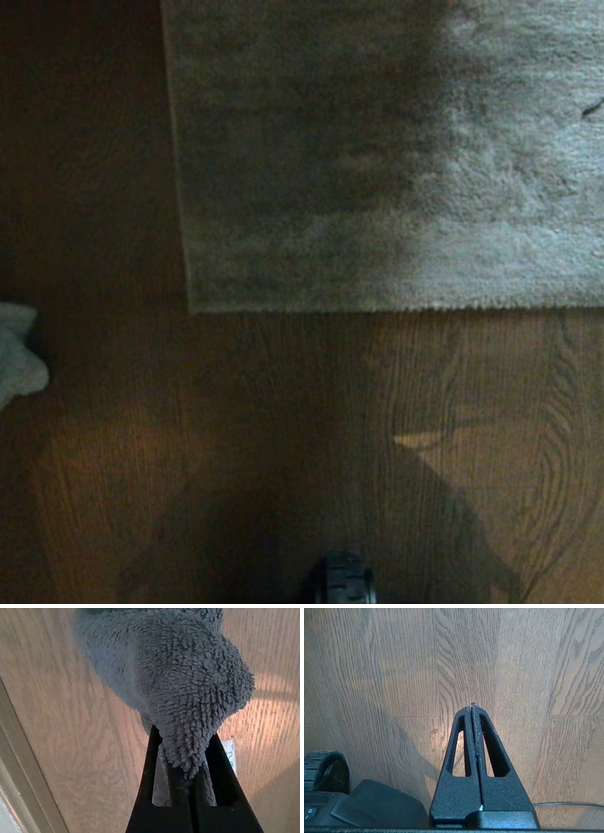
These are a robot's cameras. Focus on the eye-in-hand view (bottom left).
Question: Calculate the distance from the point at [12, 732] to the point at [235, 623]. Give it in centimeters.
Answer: Just about 28 cm.

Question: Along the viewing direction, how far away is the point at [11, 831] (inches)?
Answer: Looks like 14 in.

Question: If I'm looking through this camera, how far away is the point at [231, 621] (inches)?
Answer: Around 11 in.

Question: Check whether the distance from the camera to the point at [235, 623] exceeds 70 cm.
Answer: Nope

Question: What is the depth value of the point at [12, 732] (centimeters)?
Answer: 34 cm or so.

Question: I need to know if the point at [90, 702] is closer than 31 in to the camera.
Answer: Yep

